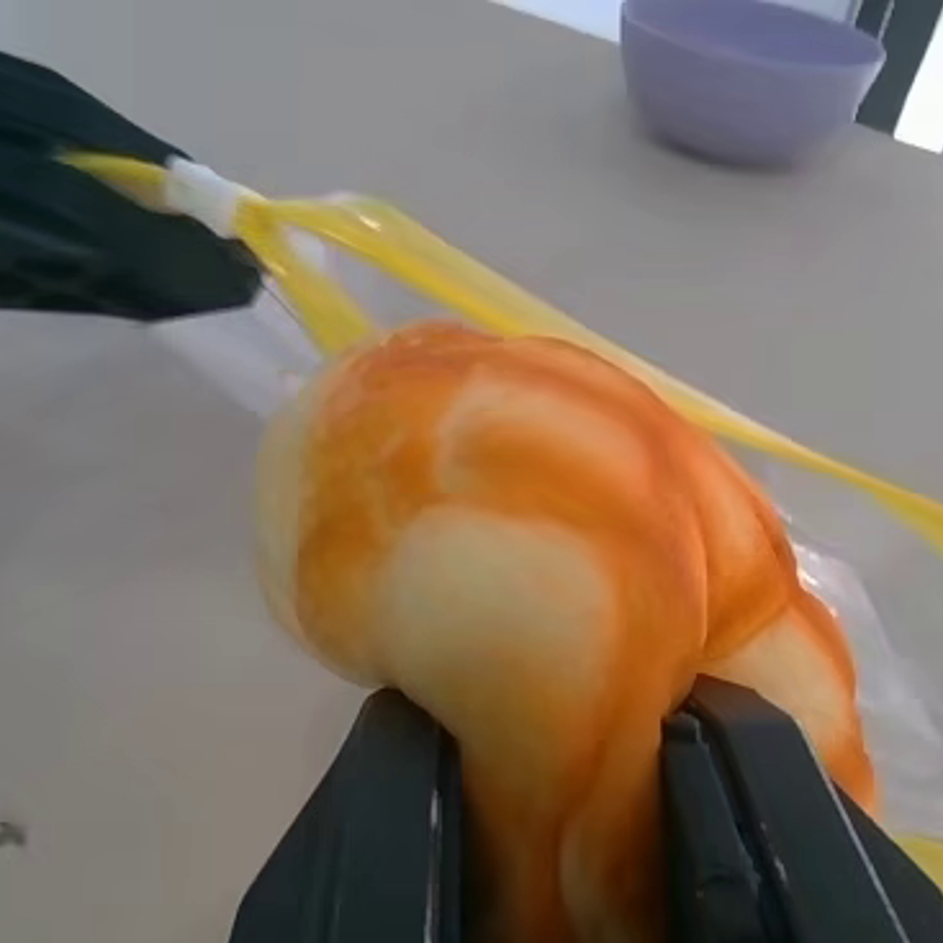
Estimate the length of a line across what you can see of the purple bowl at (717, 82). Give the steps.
Actual size ≈ 11.5 cm
Edges: (628, 82), (869, 82)
Size in pixels = 869 − 628 = 241 px
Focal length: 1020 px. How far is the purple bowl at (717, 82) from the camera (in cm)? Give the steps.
Distance = focal length × actual size ÷ size in pixels = 1020 × 11.5 ÷ 241 = 48.7 cm
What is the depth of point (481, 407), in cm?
8.0
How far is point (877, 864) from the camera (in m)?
0.064
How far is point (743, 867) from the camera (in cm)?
6.3
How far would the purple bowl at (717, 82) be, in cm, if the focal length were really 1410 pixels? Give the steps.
Distance = focal length × actual size ÷ size in pixels = 1410 × 11.5 ÷ 241 = 67.3 cm
